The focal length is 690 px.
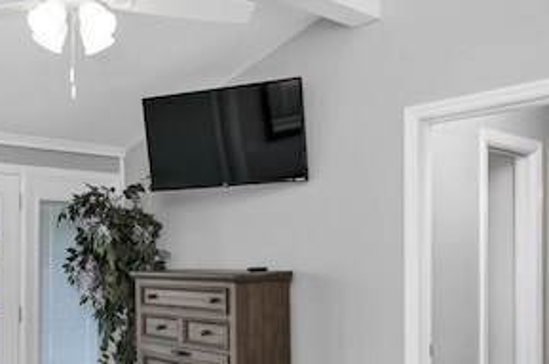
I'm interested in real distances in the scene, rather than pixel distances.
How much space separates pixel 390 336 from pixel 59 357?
2.39 m

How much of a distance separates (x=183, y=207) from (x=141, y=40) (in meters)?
1.22

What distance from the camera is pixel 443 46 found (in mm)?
3278

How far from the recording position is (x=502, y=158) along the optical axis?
4.39 m

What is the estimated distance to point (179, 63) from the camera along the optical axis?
13.0ft

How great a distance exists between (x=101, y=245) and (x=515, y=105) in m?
2.45

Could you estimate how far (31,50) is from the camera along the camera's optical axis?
3.49m

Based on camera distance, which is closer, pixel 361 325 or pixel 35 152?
pixel 361 325

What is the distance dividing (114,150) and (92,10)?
2.88 metres

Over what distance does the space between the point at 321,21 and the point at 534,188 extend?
63.9 inches

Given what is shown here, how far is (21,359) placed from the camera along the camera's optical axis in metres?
4.25

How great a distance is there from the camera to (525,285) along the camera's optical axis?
167 inches

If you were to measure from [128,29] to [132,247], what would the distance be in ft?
4.89

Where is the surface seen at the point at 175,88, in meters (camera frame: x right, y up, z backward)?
(-0.61, 0.57, -4.26)

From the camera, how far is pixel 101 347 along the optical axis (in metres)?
4.56

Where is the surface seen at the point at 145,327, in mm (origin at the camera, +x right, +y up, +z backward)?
(-751, -845, -3902)

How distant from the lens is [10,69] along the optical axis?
3.60 metres

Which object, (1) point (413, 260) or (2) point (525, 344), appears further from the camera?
(2) point (525, 344)

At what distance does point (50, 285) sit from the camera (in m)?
4.51

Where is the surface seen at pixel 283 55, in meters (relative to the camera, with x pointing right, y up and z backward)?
(0.03, 0.68, -3.94)
